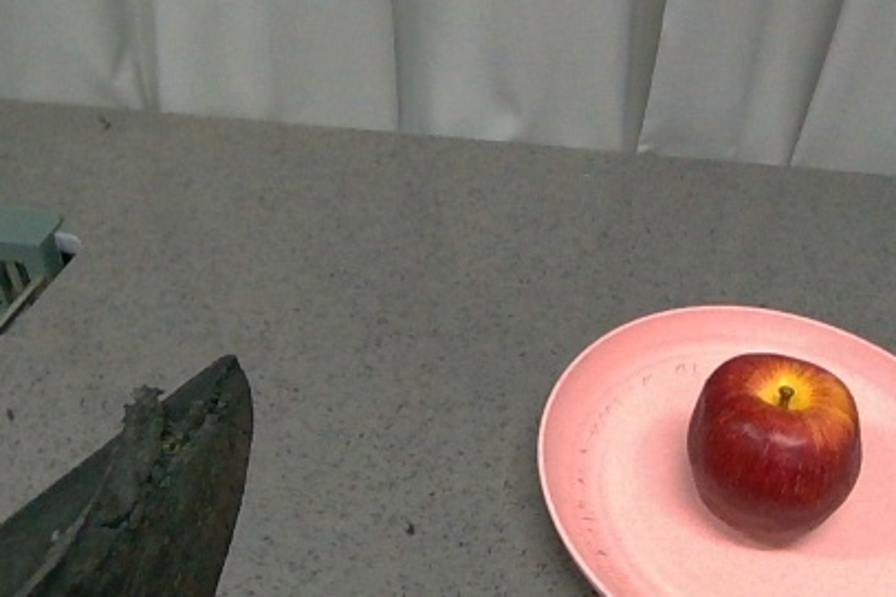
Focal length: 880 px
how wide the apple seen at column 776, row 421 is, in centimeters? Maybe 7.3 centimeters.
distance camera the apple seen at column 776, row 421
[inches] It's 14.8 inches away.
